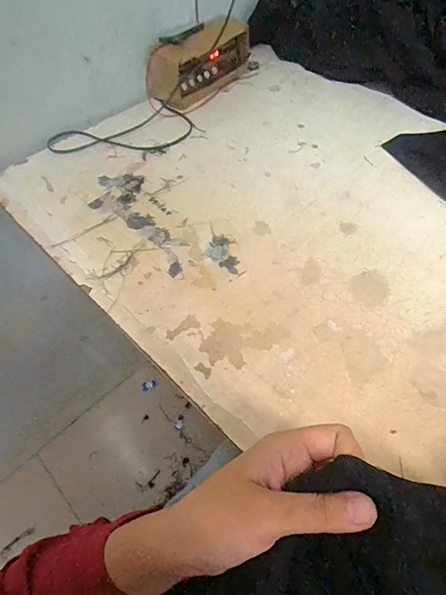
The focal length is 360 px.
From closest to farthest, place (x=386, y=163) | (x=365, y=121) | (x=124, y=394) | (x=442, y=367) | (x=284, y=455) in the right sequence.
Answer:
(x=284, y=455), (x=442, y=367), (x=386, y=163), (x=365, y=121), (x=124, y=394)

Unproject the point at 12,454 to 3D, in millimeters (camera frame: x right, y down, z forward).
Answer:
(-569, 423, 983)

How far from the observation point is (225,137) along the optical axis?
0.58 m

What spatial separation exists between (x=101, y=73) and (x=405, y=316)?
574 millimetres

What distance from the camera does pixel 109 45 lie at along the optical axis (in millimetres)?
550

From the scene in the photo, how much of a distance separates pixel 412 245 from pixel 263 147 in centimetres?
26.5

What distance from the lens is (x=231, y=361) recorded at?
1.186 feet

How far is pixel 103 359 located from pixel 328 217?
0.80m

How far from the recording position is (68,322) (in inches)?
34.49

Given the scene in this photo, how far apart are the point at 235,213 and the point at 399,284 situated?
216 mm

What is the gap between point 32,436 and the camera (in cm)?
100.6

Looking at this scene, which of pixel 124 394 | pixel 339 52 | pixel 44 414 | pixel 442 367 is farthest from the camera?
pixel 124 394

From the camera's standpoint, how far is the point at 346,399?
332 mm

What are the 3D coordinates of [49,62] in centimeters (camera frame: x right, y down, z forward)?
(-23.5, -31.7, 49.4)

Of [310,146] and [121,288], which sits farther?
[310,146]

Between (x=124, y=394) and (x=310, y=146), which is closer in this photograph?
(x=310, y=146)

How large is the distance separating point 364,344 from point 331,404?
0.07 m

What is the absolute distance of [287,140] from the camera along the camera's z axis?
1.837 ft

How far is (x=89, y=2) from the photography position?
1.575ft

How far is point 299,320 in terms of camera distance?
1.251ft

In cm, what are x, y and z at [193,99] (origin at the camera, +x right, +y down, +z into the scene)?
(-5.1, -33.9, 62.5)

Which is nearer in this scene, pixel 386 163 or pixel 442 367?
pixel 442 367

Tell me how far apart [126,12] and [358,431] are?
0.63 m
